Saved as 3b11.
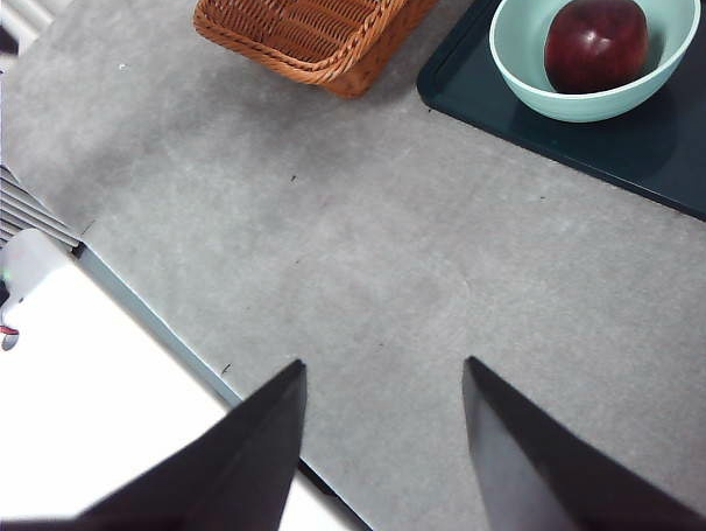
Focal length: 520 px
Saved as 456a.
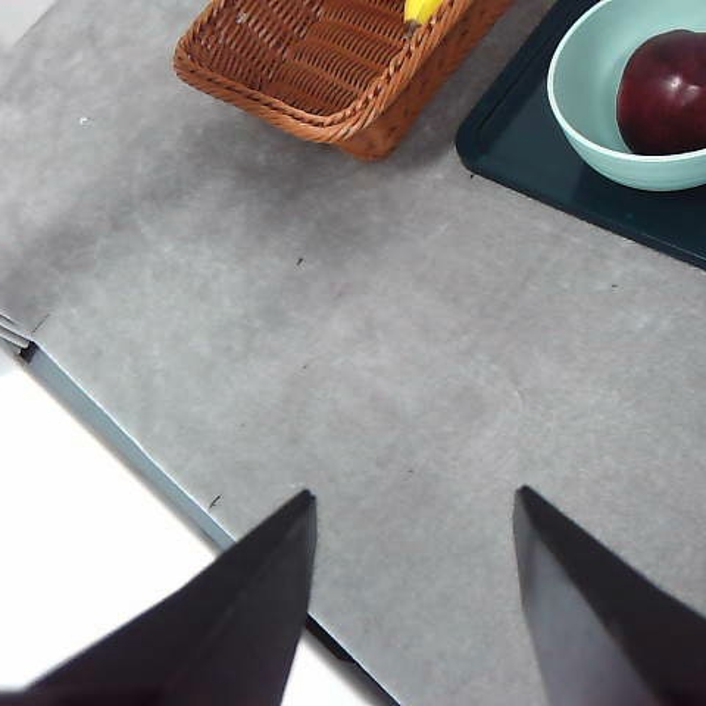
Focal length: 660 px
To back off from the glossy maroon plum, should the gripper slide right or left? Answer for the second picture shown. Left.
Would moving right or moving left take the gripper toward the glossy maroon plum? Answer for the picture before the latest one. Right.
